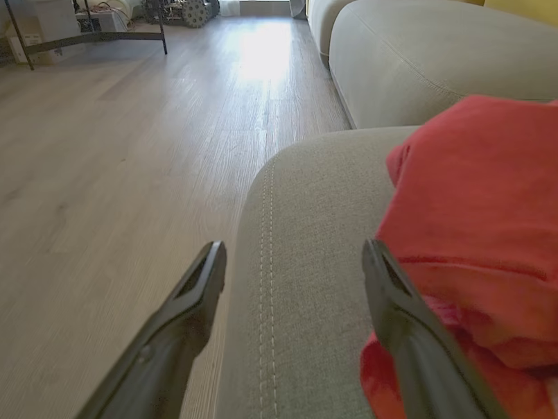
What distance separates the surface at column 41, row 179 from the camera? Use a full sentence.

From the viewpoint of this photo, the surface at column 41, row 179 is 96.2 cm away.

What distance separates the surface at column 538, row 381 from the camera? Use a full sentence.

From the viewpoint of this photo, the surface at column 538, row 381 is 13.6 cm away.

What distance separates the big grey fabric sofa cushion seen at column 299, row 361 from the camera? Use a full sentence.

From the viewpoint of this photo, the big grey fabric sofa cushion seen at column 299, row 361 is 17.4 cm away.

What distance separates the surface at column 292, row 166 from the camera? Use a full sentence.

From the viewpoint of this photo, the surface at column 292, row 166 is 31.9 cm away.

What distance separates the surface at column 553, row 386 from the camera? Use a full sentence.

From the viewpoint of this photo, the surface at column 553, row 386 is 13.4 cm away.

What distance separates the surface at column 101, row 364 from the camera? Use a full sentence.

From the viewpoint of this photo, the surface at column 101, row 364 is 53.1 cm away.

